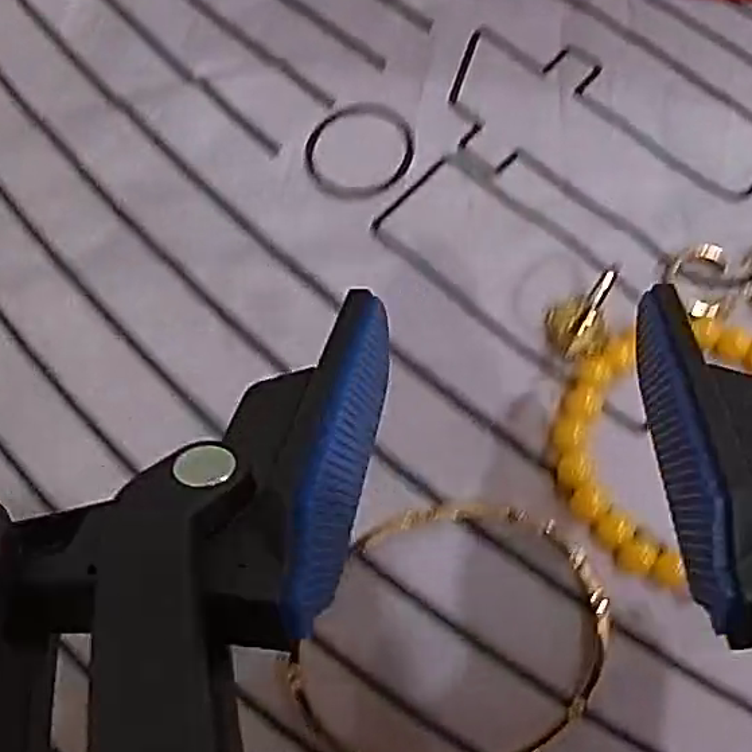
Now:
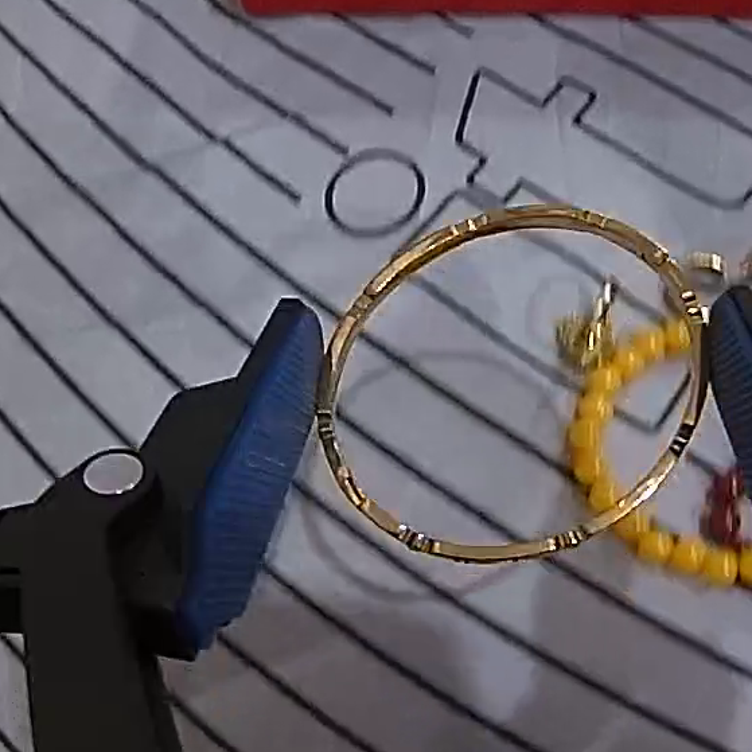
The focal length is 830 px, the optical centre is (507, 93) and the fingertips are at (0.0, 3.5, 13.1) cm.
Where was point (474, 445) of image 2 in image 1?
[451, 433]
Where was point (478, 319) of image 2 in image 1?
[463, 296]
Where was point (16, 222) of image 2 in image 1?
out of view
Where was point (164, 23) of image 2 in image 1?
out of view
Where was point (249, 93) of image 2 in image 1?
[232, 34]
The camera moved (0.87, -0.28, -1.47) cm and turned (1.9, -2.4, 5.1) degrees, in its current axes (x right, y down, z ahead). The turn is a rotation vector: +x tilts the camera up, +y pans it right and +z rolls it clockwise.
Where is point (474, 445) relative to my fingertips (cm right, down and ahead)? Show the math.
Same point in image 1: (451, 433)
Lens distortion: large, but it mostly cancels out here
Corrected for the turn = (451, 433) rotated by (-1.9, 2.4, -5.1) degrees = (517, 467)
Shift in x = 517 - 474 = 43 px
Pixels from centre = 517 - 507 = 10 px
Depth = (focal length * move right - pixels from centre * move ahead) / shift = (830 * 0.87 - 10 * (-1.47)) / 43 = (722.1 - (-14.7)) / 43 = 736.8 / 43 = 17.1 cm
Right of the camera ~ -0.7 cm
Down from the camera ~ 7.7 cm
Offset = (right, down, depth) - fingertips = (-0.7, 7.7, 17.1) - (0.0, 3.5, 13.1) = (-0.7, 4.2, 4.0) cm
If I closed now, would that point be between the fingertips? no
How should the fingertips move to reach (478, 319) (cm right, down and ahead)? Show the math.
Same point in image 1: (463, 296)
Lens distortion: small
Corrected for the turn = (463, 296) rotated by (-1.9, 2.4, -5.1) degrees = (517, 327)
Shift in x = 517 - 478 = 39 px
Pixels from centre = 517 - 507 = 10 px
Depth = (focal length * move right - pixels from centre * move ahead) / shift = (830 * 0.87 - 10 * (-1.47)) / 39 = (722.1 - (-14.7)) / 39 = 736.8 / 39 = 18.9 cm
Right of the camera ~ -0.7 cm
Down from the camera ~ 5.3 cm
Offset = (right, down, depth) - fingertips = (-0.7, 5.3, 18.9) - (0.0, 3.5, 13.1) = (-0.7, 1.8, 5.8) cm
If I closed now, would that point be between the fingertips? no
